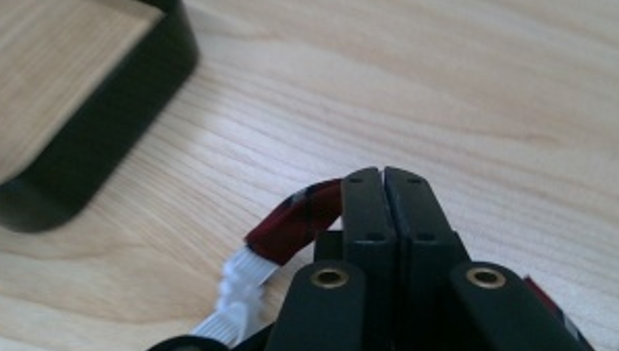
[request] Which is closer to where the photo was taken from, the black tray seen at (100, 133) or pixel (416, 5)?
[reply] The black tray seen at (100, 133).
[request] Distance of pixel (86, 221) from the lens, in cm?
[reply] About 15.3 centimeters.
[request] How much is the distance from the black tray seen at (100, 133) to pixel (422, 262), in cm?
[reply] About 11.3 centimeters.
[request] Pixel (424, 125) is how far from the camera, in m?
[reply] About 0.160 meters.
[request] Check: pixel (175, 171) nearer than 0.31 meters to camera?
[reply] Yes.
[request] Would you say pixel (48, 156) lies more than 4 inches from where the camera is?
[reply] Yes.
